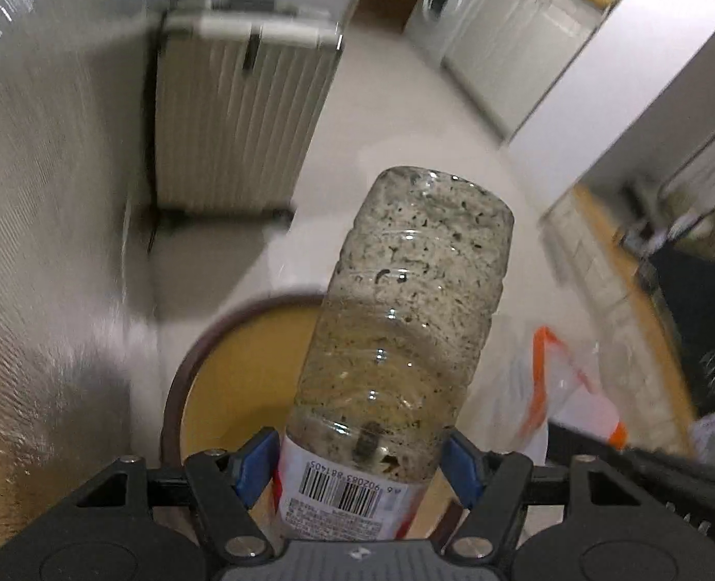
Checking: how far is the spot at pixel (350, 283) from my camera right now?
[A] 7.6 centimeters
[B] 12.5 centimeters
B
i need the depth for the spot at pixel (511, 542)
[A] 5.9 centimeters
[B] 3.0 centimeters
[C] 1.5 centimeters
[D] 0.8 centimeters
A
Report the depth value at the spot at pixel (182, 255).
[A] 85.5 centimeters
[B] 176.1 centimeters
A
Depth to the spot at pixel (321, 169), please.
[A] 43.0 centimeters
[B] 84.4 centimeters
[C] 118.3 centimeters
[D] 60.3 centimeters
C
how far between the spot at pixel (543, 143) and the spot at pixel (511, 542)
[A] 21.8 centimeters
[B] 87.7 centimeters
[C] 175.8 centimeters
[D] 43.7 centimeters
C
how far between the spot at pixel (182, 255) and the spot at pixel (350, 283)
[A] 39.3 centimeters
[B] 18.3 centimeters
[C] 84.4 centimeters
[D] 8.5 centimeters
C
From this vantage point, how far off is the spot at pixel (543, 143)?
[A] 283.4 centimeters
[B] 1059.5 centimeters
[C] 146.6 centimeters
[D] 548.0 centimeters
C
